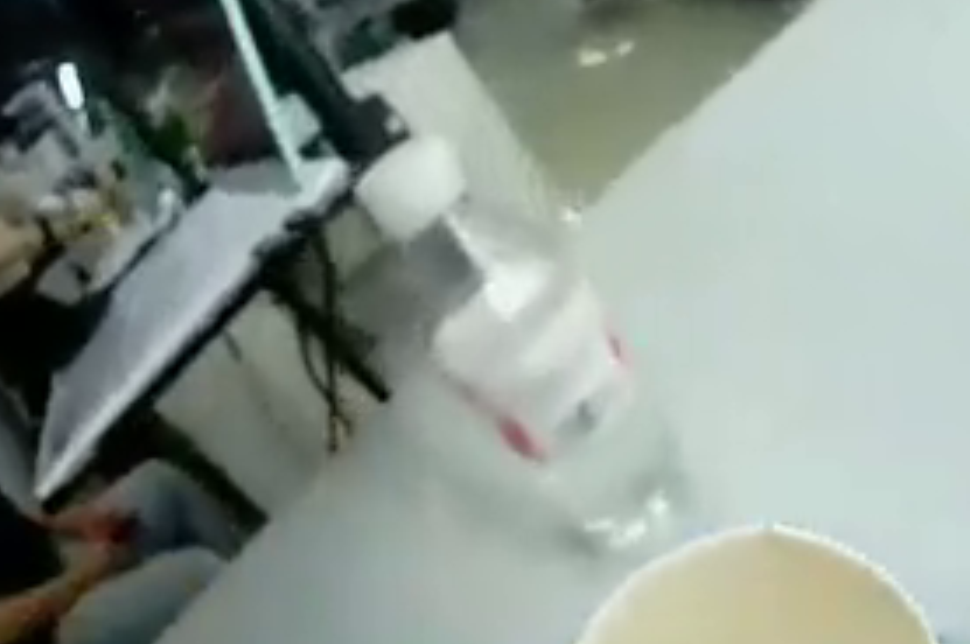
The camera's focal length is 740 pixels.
the bottle at [513, 323], width
Measure in cm. A rough figure will do. Answer in JSON.

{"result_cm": 6}

The bottle at [513, 323] — depth (cm)? A rough figure will do. Answer in JSON.

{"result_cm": 23}

